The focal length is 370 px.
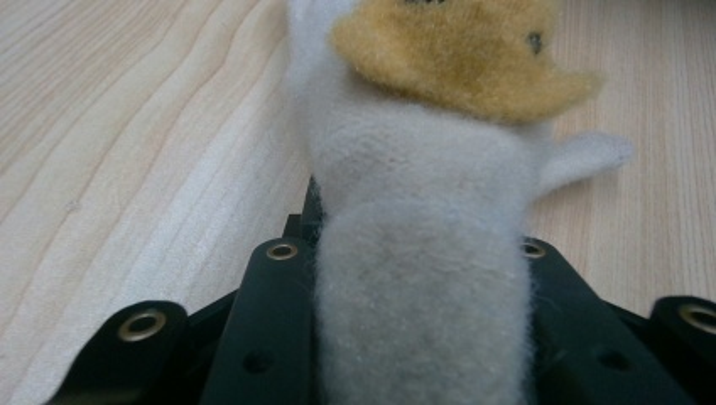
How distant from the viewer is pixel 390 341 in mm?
59

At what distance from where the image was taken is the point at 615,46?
0.577 feet

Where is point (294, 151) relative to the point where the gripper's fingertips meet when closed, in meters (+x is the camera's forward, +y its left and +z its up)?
(0.018, 0.026, 0.013)

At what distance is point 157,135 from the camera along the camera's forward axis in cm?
12.2

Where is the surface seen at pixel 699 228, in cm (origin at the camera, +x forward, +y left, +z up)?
(13.0, -12.2, -0.9)

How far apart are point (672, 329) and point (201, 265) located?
0.11m

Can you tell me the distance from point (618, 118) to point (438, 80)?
0.399 ft

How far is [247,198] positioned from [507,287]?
0.08m

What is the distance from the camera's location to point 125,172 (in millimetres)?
114

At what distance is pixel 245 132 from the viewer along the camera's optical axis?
0.13 meters

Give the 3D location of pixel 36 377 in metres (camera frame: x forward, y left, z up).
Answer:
(0.087, 0.077, -0.042)

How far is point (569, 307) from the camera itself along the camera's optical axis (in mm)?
65

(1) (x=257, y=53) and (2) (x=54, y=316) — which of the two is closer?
(2) (x=54, y=316)

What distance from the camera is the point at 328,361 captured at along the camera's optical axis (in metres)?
0.06

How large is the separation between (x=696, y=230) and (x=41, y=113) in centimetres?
23.0

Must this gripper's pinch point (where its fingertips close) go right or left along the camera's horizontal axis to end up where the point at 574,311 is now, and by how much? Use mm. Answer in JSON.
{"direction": "right", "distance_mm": 34}

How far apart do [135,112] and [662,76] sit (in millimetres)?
225

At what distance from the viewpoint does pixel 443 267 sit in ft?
0.20

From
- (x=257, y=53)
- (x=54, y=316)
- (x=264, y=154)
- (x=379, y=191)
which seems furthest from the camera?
(x=257, y=53)

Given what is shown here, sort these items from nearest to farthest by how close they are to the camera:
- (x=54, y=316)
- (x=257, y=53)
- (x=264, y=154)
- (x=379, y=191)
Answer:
(x=379, y=191), (x=54, y=316), (x=264, y=154), (x=257, y=53)

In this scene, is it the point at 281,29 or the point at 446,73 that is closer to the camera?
the point at 446,73

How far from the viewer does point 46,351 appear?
89 mm

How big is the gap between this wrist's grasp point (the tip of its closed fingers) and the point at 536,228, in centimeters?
5.8

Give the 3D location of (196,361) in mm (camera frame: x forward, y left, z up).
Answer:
(67, 30, -29)

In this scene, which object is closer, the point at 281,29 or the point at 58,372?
the point at 58,372

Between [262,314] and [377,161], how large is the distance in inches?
1.39

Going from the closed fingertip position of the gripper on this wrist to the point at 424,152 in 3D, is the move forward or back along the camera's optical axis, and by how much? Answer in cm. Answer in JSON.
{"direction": "back", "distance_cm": 3.7}
